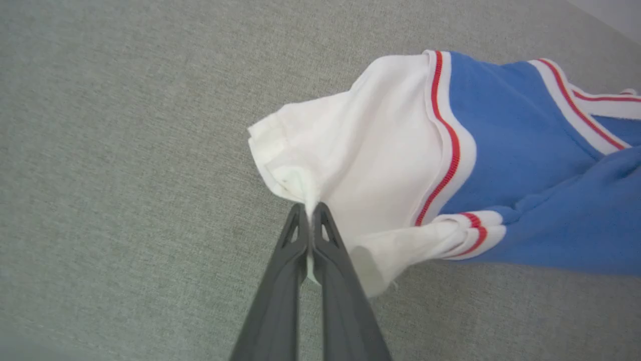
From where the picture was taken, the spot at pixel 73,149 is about 13.1cm away.
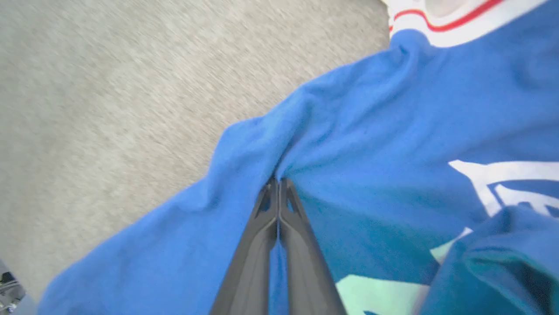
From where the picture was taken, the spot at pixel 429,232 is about 9.8cm away.
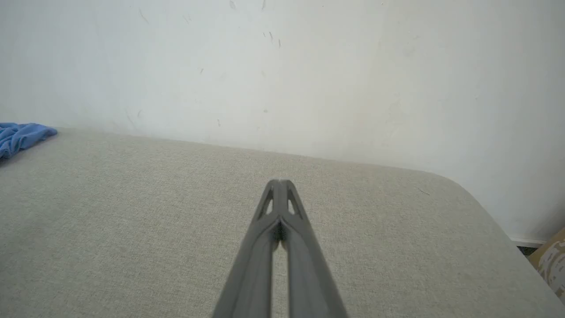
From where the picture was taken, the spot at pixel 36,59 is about 54.3cm away.
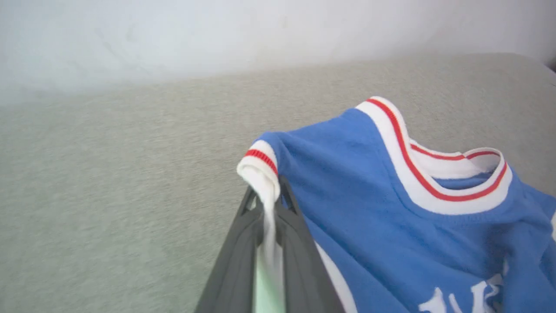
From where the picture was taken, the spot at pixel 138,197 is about 17.5cm away.
